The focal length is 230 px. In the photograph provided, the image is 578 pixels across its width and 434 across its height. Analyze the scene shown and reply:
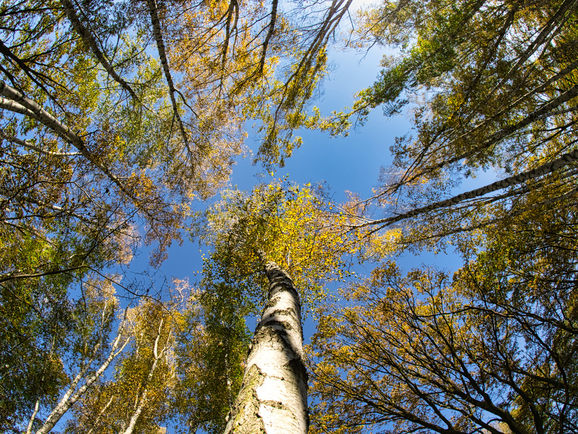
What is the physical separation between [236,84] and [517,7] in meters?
6.07

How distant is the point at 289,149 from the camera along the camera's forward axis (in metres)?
7.91

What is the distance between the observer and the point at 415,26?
21.7 feet

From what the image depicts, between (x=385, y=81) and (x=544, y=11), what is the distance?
160 inches

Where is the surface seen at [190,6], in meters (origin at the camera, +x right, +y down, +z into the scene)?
(-2.30, -4.92, 5.41)

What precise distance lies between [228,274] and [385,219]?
5.19 meters

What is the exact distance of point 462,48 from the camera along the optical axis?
244 inches

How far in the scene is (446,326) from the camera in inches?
208

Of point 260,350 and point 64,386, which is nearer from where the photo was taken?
point 260,350

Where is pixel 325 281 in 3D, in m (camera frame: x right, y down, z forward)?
(1.15, 2.01, 7.27)

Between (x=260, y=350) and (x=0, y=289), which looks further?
(x=0, y=289)

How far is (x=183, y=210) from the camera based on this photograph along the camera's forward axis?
7.35 meters

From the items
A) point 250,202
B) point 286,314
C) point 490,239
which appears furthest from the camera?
point 250,202

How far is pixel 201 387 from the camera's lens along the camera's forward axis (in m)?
8.25

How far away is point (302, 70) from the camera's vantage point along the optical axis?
21.3 feet

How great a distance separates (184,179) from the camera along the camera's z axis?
7719 millimetres

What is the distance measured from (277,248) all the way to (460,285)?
465 centimetres

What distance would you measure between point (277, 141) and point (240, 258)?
3975mm

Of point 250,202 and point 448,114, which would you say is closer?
point 448,114

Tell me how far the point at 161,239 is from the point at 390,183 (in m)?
7.31

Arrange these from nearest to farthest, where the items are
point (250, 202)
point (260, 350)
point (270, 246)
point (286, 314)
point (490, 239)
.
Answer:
1. point (260, 350)
2. point (286, 314)
3. point (490, 239)
4. point (270, 246)
5. point (250, 202)

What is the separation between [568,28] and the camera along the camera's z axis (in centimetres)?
543

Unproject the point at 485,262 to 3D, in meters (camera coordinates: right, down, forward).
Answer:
(4.00, 0.93, 4.71)
